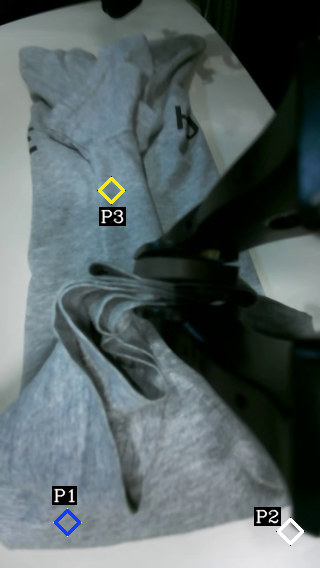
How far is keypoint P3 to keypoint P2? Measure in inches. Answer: 11.0 inches
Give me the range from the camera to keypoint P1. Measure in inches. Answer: 4.8 inches
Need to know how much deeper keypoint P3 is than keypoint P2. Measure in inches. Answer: 3.9 inches
